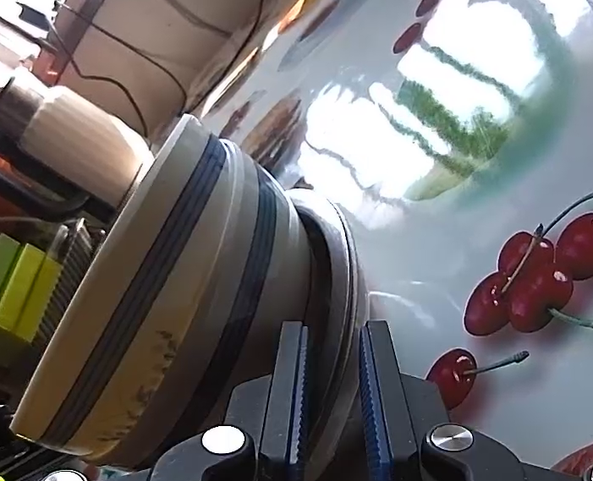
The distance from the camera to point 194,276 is 106 mm.
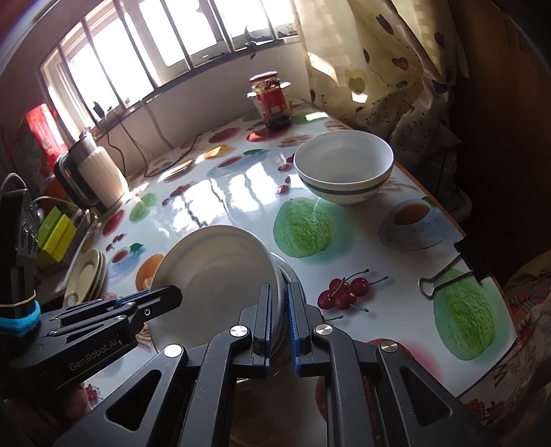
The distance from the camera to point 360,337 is 147 mm.
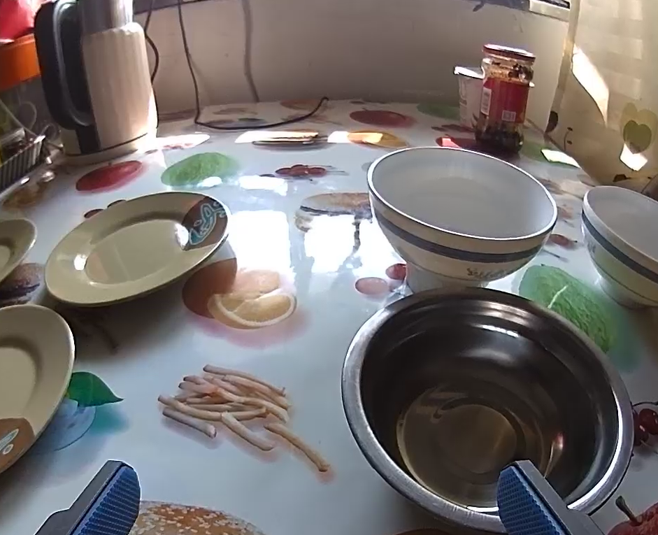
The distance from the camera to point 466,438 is 179 mm.
